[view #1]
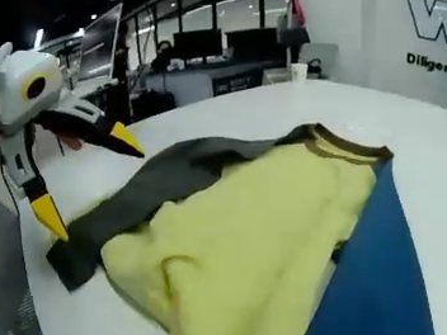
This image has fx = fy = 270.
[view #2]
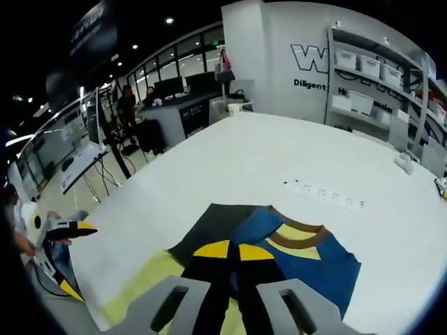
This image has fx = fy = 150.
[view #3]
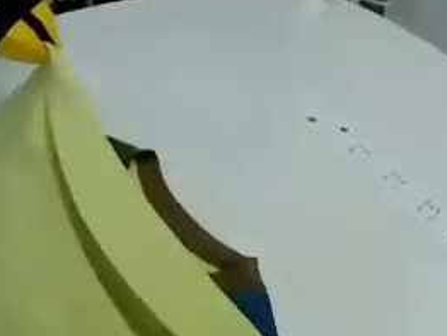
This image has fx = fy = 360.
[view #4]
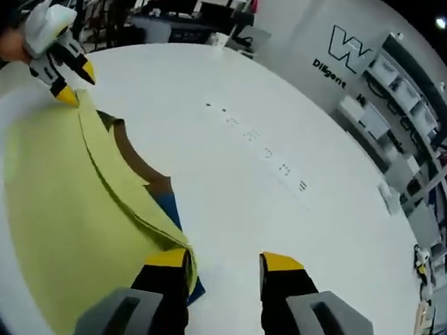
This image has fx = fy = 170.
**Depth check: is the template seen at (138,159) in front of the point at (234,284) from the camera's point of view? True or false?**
False.

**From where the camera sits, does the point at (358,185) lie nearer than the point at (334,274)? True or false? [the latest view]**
False.

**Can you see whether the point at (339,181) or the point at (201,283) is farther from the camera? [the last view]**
point at (339,181)

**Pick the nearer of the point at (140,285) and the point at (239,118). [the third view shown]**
point at (140,285)

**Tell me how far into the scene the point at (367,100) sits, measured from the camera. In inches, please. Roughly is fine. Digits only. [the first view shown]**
30

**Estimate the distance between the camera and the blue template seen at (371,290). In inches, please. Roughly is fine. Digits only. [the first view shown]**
6

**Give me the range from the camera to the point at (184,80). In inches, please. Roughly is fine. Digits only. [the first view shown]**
97

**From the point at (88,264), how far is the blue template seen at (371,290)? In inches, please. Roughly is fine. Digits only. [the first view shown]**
10

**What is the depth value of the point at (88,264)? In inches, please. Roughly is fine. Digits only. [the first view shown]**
9

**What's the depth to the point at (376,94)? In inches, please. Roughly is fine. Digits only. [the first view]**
34

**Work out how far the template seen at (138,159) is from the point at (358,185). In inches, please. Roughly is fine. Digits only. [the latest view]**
21

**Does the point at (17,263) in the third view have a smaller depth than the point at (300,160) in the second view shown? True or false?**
True.

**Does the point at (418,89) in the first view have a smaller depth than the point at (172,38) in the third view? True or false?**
False.

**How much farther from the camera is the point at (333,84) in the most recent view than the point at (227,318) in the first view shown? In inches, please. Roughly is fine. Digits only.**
62

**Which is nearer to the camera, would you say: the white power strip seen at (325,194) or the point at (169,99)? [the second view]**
white power strip seen at (325,194)

